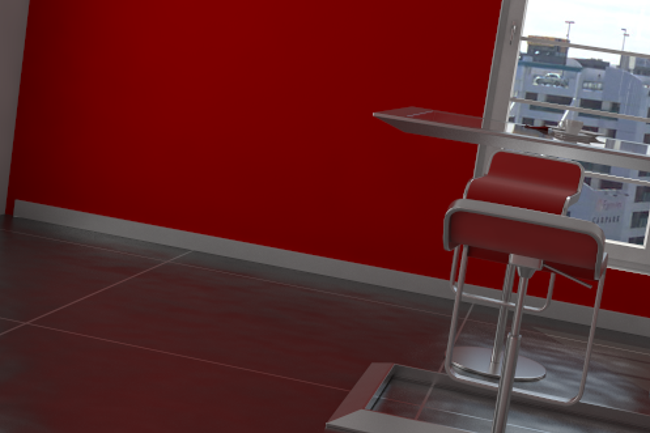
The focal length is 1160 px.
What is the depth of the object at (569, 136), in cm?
384.7
